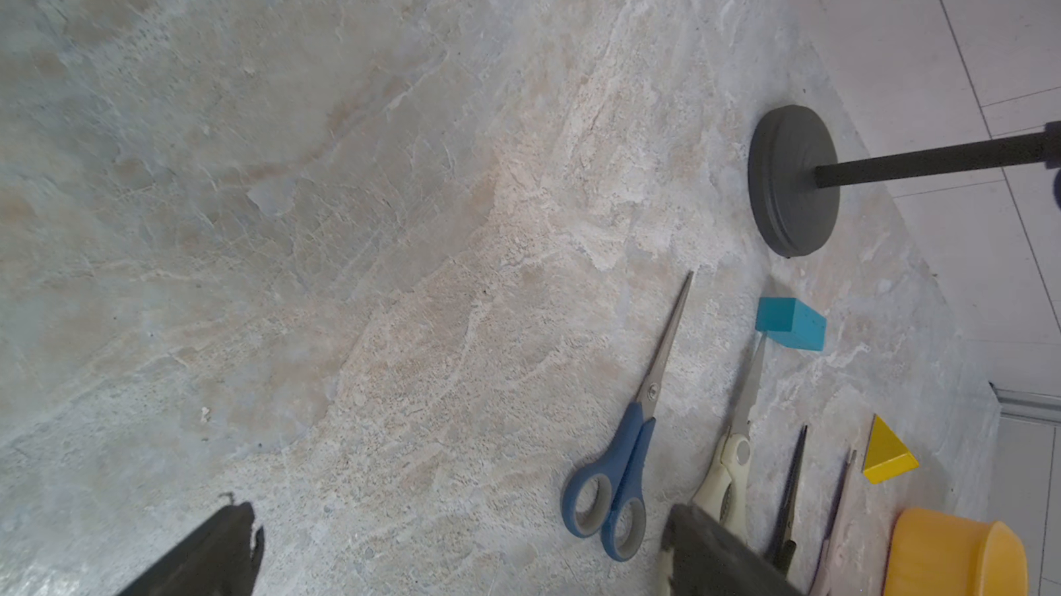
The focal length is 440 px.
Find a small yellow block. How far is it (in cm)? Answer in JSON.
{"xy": [887, 459], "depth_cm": 41.5}
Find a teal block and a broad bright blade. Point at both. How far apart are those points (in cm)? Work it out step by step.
Teal block: pixel (791, 322), depth ≈ 31.6 cm
Broad bright blade: pixel (755, 360), depth ≈ 32.3 cm
Gap across the image ≈ 3.4 cm
Depth gap = 32.3 - 31.6 = 0.7 cm
Distance = √(gap across the image² + depth gap²) = √(3.4² + 0.7²) = 3.5 cm
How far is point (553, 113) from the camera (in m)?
0.241
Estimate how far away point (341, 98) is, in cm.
18.5
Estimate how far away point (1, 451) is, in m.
0.133
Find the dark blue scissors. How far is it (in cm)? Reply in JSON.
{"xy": [615, 470], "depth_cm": 24.8}
